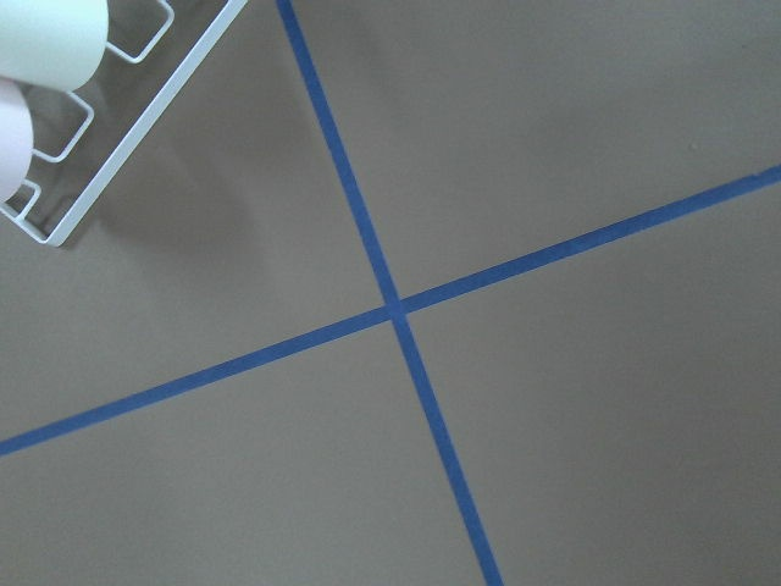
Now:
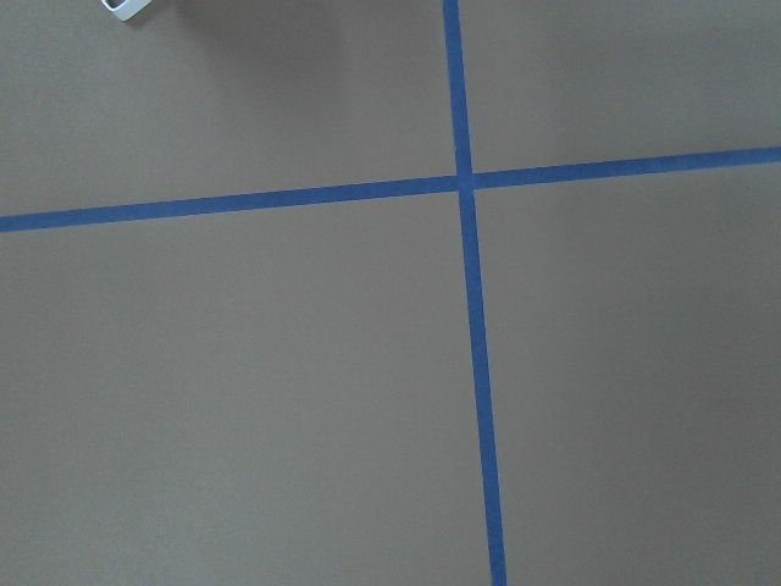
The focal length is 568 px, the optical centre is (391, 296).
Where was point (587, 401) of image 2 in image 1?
[575, 497]
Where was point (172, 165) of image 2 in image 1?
[125, 363]
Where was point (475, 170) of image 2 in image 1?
[401, 296]
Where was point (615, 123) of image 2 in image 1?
[524, 217]
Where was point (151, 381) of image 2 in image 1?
[148, 572]
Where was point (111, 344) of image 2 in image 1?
[105, 544]
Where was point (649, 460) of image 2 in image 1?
[659, 545]
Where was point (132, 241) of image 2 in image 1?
[104, 441]
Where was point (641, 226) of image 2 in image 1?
[579, 308]
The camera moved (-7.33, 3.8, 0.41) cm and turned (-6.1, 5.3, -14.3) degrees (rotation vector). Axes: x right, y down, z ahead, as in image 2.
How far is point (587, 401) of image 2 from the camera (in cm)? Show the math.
In image 1: (575, 497)
Lens distortion: small
Without the rotation = (575, 497) rotated by (6.1, -5.3, 14.3) degrees = (469, 459)
Parallax in x = 469 - 587 = -118 px
Pixels from centre = 469 - 391 = 78 px
Depth = (focal length · move right - pixels from centre · move ahead) / parallax = (568 · (-7.33) - 78 · 0.41) / (-118) = (-4163.44 - 31.98) / (-118) = -4195.42 / (-118) = 35.6 cm
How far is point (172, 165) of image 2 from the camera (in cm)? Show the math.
In image 1: (125, 363)
Lens distortion: small
Without the rotation = (125, 363) rotated by (6.1, -5.3, 14.3) degrees = (57, 227)
Parallax in x = 57 - 172 = -115 px
Pixels from centre = 57 - 391 = -334 px
Depth = (focal length · move right - pixels from centre · move ahead) / parallax = (568 · (-7.33) - (-334) · 0.41) / (-115) = (-4163.44 - (-136.94)) / (-115) = -4026.5 / (-115) = 35.0 cm
